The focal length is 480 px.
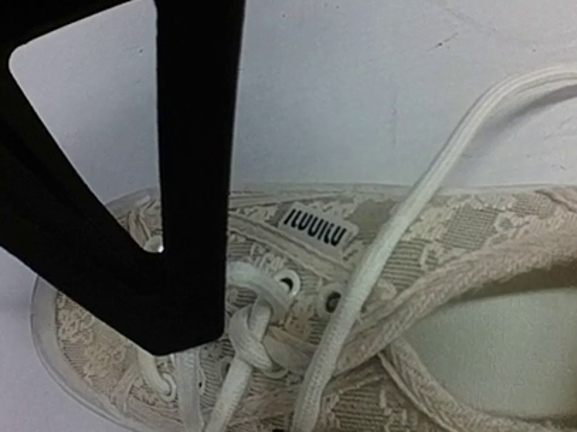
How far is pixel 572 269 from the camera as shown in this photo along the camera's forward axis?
0.098 metres

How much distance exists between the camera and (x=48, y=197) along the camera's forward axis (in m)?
0.069

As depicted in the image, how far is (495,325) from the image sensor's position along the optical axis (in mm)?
106

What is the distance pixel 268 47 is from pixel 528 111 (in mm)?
119

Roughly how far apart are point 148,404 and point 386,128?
12.8 centimetres

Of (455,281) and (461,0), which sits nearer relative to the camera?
(455,281)

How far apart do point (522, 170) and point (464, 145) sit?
0.022 m

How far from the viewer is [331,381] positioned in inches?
3.83

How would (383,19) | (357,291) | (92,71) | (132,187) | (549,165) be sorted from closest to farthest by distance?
(357,291) → (549,165) → (383,19) → (132,187) → (92,71)

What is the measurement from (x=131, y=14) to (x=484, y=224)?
264 mm

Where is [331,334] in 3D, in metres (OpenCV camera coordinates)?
(0.009, 0.025, 0.098)

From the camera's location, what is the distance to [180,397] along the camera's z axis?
126 mm

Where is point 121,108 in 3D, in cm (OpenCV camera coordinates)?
(-9.5, -6.0, 25.7)

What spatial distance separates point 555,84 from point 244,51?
5.49 inches

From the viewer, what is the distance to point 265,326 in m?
0.110

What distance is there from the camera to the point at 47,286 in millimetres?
174

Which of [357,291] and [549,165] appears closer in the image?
[357,291]

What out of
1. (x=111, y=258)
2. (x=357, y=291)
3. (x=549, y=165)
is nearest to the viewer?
(x=111, y=258)

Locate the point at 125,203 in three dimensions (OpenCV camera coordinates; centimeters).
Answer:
(-5.9, -0.4, 16.9)

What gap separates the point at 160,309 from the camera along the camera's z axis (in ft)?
0.255

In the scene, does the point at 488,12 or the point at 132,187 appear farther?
the point at 132,187

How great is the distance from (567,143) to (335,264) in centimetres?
9.5

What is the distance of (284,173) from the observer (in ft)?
0.634
